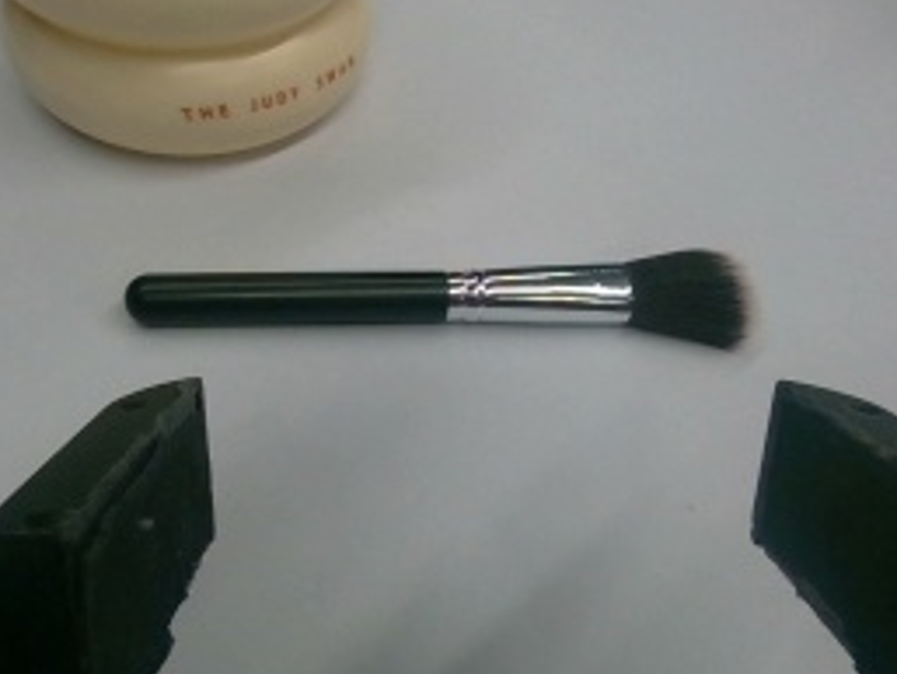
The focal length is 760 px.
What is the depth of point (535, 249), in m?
0.21
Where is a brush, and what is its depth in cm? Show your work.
Position in the image: (671, 295)
Edge pixels: (138, 277), (745, 299)
Apparent span = sqrt((745 - 138)^2 + (299 - 277)^2) = 607 px
Actual span: about 14.8 cm
Depth = focal length * actual span / apparent span = 760 * 14.8 / 607 = 18.5 cm
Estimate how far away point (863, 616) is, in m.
0.08
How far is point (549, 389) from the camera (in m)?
0.18
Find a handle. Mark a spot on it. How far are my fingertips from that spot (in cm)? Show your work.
Where the fingertips would meet: at (483, 427), depth: about 11.4 cm
Handle: at (204, 298), depth: about 17.5 cm
Forward = object depth - fingertip depth = 17.5 - 11.4 = 6.1 cm
Right of the fingertips: about -5.9 cm
Down from the fingertips: about -2.6 cm
Distance = sqrt(forward^2 + right^2 + down^2) = sqrt(6.1^2 + (-5.9)^2 + (-2.6)^2) = 8.9 cm
